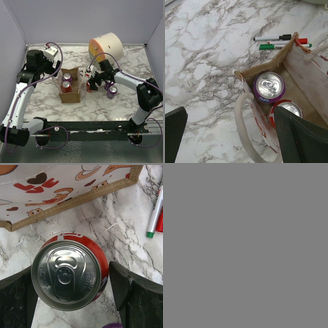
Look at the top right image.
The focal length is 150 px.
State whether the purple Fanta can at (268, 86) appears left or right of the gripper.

Right

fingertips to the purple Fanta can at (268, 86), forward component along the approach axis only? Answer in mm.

117 mm

